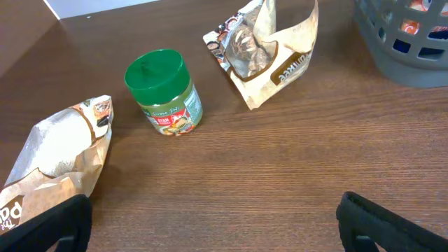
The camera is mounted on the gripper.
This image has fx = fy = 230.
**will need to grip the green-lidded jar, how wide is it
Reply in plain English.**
Looks like 6.0 cm.

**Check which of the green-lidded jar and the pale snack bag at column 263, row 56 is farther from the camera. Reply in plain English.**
the pale snack bag

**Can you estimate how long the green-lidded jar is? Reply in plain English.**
10.1 cm or so.

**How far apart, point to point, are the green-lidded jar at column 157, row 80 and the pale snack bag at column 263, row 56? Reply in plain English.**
They're about 14.2 cm apart.

